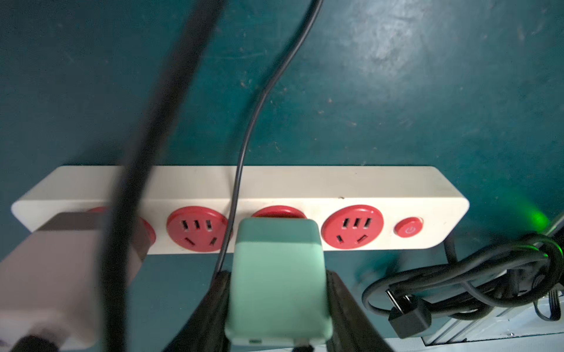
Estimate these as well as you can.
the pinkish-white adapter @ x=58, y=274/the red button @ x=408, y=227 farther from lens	the red button
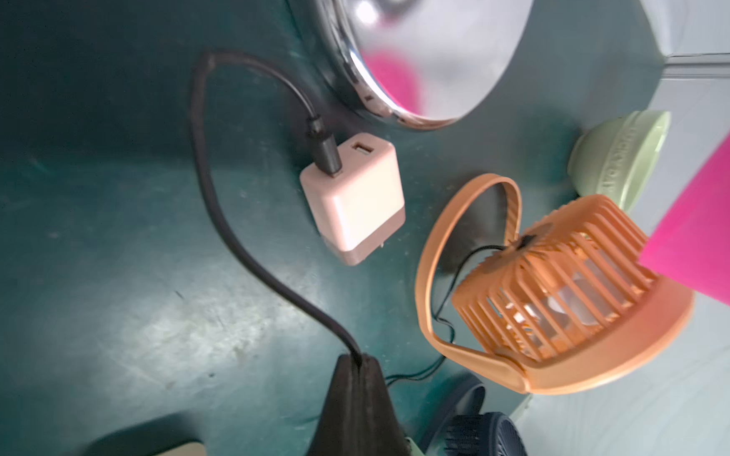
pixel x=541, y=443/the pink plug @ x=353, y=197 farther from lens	pixel x=541, y=443
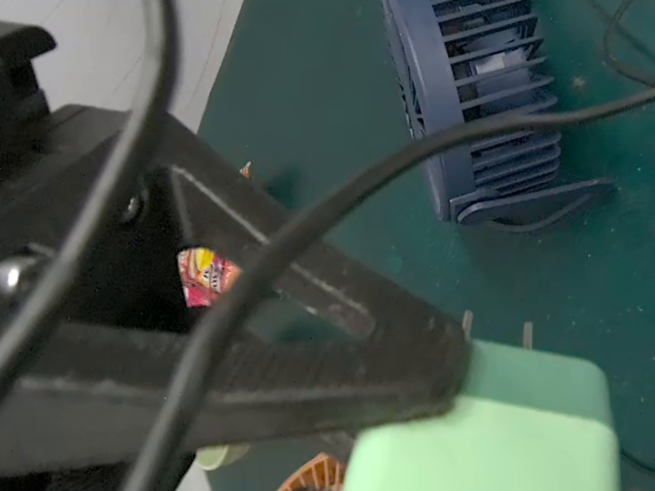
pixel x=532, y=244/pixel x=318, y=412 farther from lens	pixel x=532, y=244
